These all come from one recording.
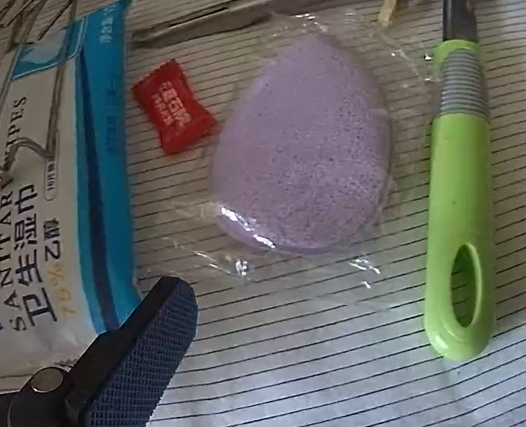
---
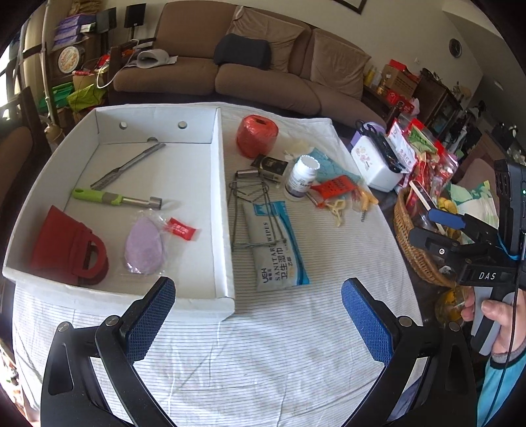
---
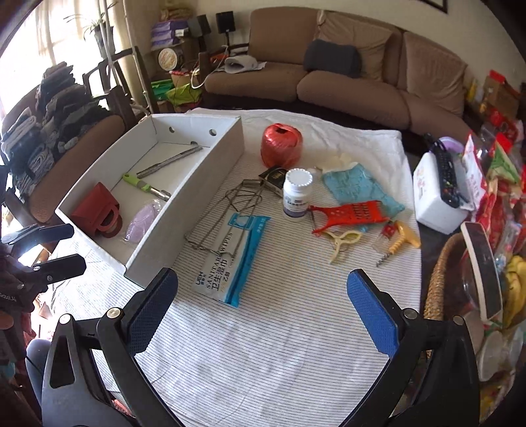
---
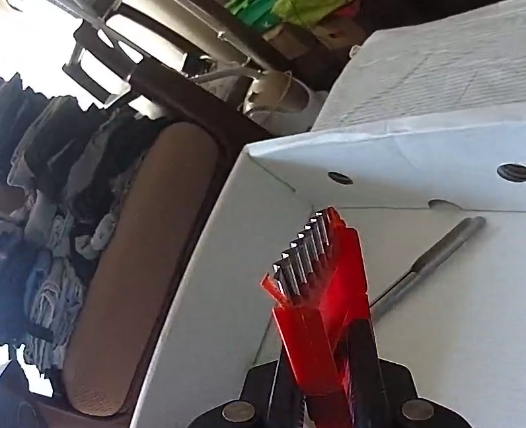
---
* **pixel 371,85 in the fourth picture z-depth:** 0.447 meters
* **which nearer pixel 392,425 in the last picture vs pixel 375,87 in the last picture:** pixel 392,425 in the last picture
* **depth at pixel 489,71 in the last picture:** 0.313 meters
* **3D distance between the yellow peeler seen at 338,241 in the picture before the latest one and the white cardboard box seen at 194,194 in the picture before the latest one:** 0.267 meters
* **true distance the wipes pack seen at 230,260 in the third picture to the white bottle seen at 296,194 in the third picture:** 0.147 meters
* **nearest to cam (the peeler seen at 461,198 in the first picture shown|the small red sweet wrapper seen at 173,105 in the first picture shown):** the peeler
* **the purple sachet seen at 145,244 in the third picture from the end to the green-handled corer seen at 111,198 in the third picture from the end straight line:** 0.124 meters
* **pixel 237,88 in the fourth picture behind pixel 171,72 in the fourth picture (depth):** 0.344 meters
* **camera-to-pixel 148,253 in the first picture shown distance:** 0.175 meters
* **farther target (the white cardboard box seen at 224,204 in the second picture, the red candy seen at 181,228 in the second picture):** the red candy
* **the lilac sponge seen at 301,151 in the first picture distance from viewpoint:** 0.162 meters
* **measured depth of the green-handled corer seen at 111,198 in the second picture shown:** 0.292 meters
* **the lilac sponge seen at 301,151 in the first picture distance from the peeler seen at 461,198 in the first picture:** 0.056 meters
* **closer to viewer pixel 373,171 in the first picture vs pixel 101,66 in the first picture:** pixel 373,171 in the first picture
